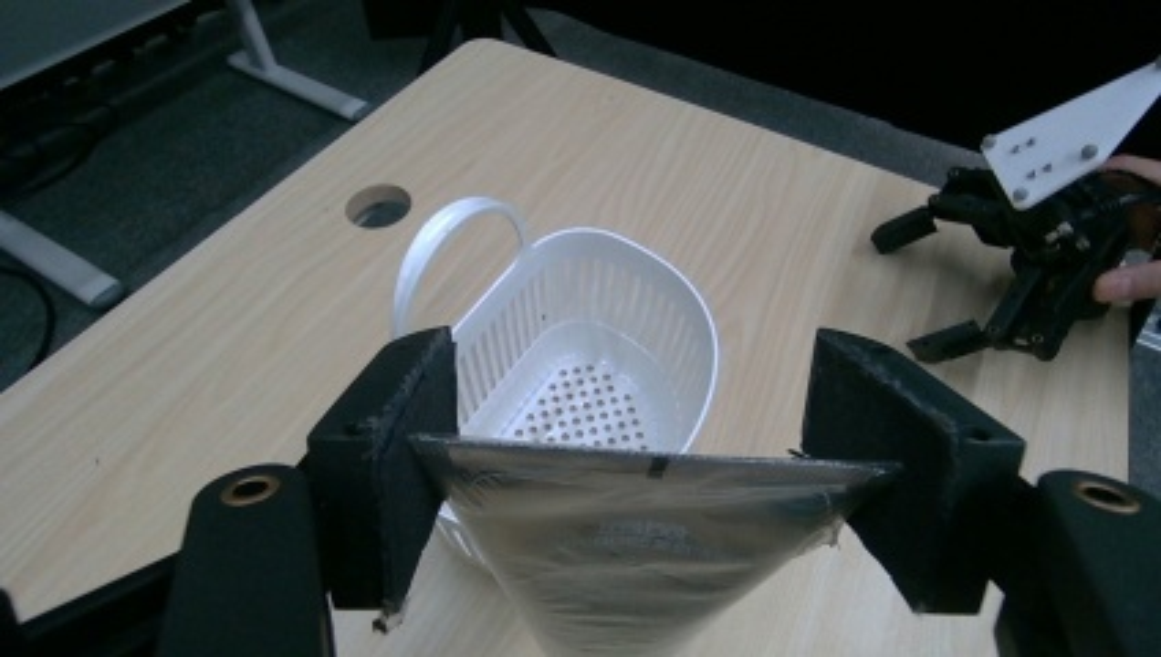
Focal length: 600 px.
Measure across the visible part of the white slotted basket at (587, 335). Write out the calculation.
Physical span ~ 14.1 cm
Edge pixels: (396, 308), (715, 340)
Apparent span = sqrt((715 - 396)**2 + (340 - 308)**2) = 321 px
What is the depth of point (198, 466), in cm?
33.0
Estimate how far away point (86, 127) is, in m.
1.52
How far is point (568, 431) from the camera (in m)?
0.34
